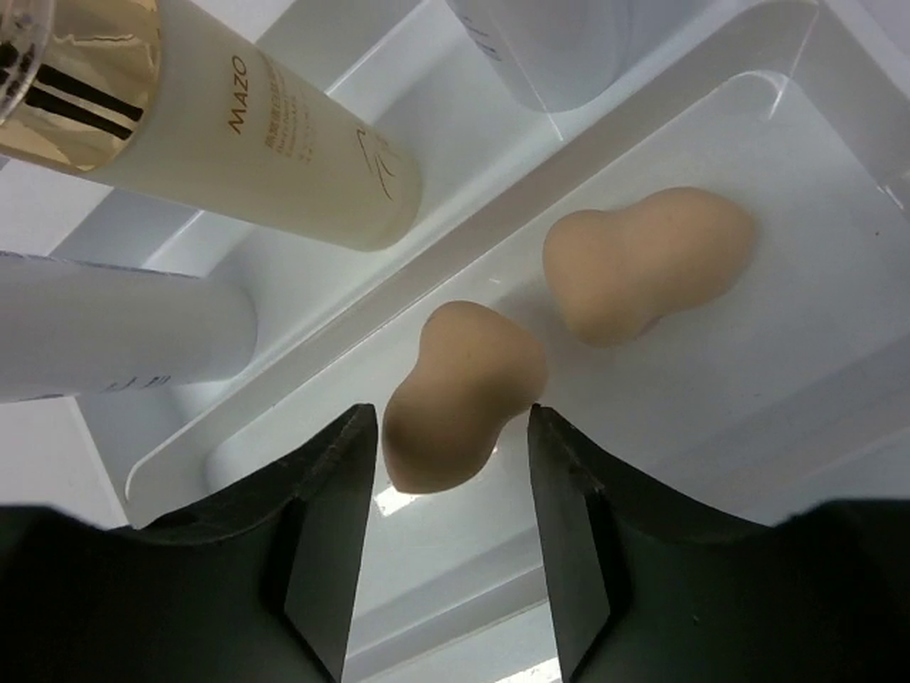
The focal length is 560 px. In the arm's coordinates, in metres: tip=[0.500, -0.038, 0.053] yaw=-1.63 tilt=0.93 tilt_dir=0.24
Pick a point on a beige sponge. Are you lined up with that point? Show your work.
Beige sponge: at (462, 392)
Going straight down, the gripper lands at: (450, 417)
Offset right in the image ≈ 0.007 m
Offset up in the image ≈ 0.007 m
Image right, in the arm's axes = (cos(yaw), sin(yaw)) = (cos(-1.63), sin(-1.63)) = (-0.059, -0.998)
Image up, in the arm's axes = (-sin(yaw), cos(yaw)) = (0.998, -0.059)
Move = offset right · image right + offset up · image up = 0.007 · (-0.059, -0.998) + 0.007 · (0.998, -0.059) = (0.007, -0.007) m
Target = tip + move = (0.500, -0.038) + (0.007, -0.007) = (0.507, -0.045) m
Length of the move = √(0.007² + (-0.007)²) = 0.010 m
Lined up (within 0.02 m)? 0.010 < 0.02, so yes
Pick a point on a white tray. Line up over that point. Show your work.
White tray: at (612, 135)
Going straight down, the gripper lands at: (450, 417)
Offset right in the image ≈ 0.039 m
Offset up in the image ≈ 0.079 m
Image right, in the arm's axes = (cos(yaw), sin(yaw)) = (cos(-1.63), sin(-1.63)) = (-0.059, -0.998)
Image up, in the arm's axes = (-sin(yaw), cos(yaw)) = (0.998, -0.059)
Move = offset right · image right + offset up · image up = 0.039 · (-0.059, -0.998) + 0.079 · (0.998, -0.059) = (0.077, -0.044) m
Target = tip + move = (0.500, -0.038) + (0.077, -0.044) = (0.577, -0.082) m
Length of the move = √(0.077² + (-0.044)²) = 0.089 m
Lined up already (within 0.02 m)? 0.089 ≥ 0.02, so no
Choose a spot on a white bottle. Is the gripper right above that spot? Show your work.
White bottle: at (114, 327)
Going straight down, the gripper lands at: (450, 417)
Offset right in the image ≈ -0.105 m
Offset up in the image ≈ 0.025 m
Image right, in the arm's axes = (cos(yaw), sin(yaw)) = (cos(-1.63), sin(-1.63)) = (-0.059, -0.998)
Image up, in the arm's axes = (-sin(yaw), cos(yaw)) = (0.998, -0.059)
Move = offset right · image right + offset up · image up = -0.105 · (-0.059, -0.998) + 0.025 · (0.998, -0.059) = (0.031, 0.103) m
Target = tip + move = (0.500, -0.038) + (0.031, 0.103) = (0.531, 0.065) m
Length of the move = √(0.031² + 0.103²) = 0.108 m
Lined up (within 0.02 m)? 0.108 ≥ 0.02, so no
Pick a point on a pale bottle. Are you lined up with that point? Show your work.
Pale bottle: at (256, 135)
Going straight down, the gripper lands at: (450, 417)
Offset right in the image ≈ -0.031 m
Offset up in the image ≈ 0.066 m
Image right, in the arm's axes = (cos(yaw), sin(yaw)) = (cos(-1.63), sin(-1.63)) = (-0.059, -0.998)
Image up, in the arm's axes = (-sin(yaw), cos(yaw)) = (0.998, -0.059)
Move = offset right · image right + offset up · image up = -0.031 · (-0.059, -0.998) + 0.066 · (0.998, -0.059) = (0.068, 0.027) m
Target = tip + move = (0.500, -0.038) + (0.068, 0.027) = (0.568, -0.011) m
Length of the move = √(0.068² + 0.027²) = 0.073 m
Lined up (within 0.02 m)? 0.073 ≥ 0.02, so no
